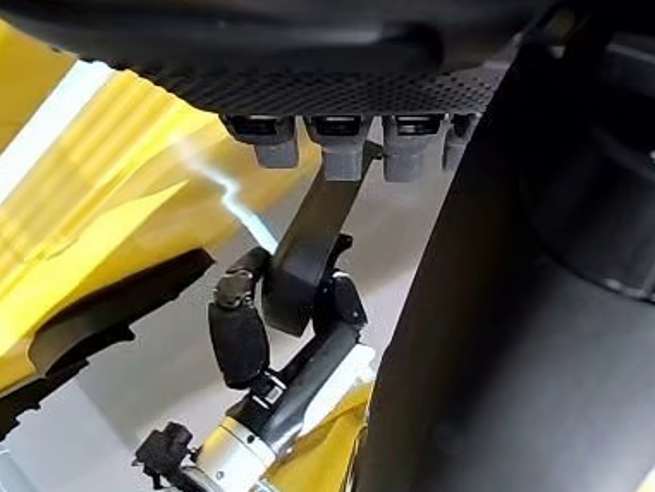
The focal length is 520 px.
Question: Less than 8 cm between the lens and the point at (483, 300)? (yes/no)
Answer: Yes.

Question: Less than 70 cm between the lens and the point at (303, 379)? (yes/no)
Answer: Yes.

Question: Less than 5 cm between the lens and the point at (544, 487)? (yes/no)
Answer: No.

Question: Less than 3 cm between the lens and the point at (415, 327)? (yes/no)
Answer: No.

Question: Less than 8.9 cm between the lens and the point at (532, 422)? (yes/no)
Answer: Yes.

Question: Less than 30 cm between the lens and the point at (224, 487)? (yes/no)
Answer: No.

